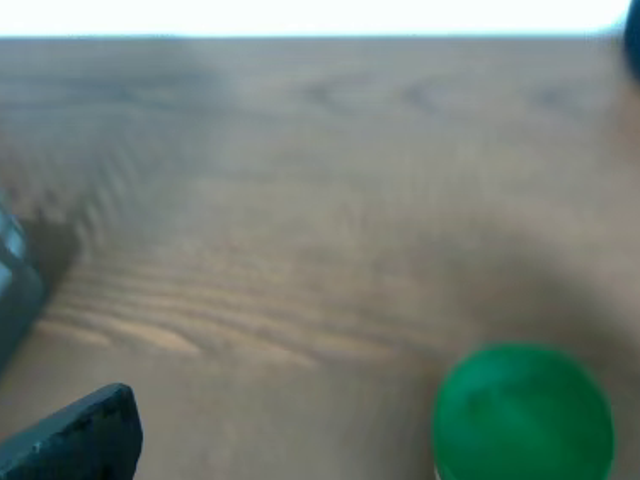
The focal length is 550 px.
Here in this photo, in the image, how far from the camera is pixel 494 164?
391mm

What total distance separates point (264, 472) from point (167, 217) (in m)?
0.205

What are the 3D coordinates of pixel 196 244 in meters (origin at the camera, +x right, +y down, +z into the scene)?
(-0.083, 0.003, 0.398)

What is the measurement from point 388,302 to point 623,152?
0.207 m

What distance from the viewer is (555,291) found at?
316 mm

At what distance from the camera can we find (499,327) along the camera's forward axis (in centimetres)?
31.0

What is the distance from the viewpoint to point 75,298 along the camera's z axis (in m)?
0.388

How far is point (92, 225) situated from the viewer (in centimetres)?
43.1

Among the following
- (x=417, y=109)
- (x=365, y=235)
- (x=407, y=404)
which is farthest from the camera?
(x=417, y=109)

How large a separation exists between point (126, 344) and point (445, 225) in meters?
0.213

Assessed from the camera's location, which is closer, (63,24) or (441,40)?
(441,40)

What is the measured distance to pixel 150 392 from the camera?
0.332 meters

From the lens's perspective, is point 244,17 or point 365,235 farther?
point 244,17

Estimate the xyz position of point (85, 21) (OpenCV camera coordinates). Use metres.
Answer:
(-0.249, -0.236, 0.624)

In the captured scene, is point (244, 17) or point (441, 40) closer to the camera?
point (441, 40)

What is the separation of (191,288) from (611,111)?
13.25 inches

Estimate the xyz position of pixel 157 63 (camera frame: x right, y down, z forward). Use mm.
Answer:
(-157, -174, 564)

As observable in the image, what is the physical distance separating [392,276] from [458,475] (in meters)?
0.174

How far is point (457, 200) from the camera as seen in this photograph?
377mm

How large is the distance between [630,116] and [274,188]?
277 mm

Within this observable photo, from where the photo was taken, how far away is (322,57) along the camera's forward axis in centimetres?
52.0

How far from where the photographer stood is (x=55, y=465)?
8.4cm

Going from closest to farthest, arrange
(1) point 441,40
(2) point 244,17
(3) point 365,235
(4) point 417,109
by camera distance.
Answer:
1. (3) point 365,235
2. (4) point 417,109
3. (1) point 441,40
4. (2) point 244,17
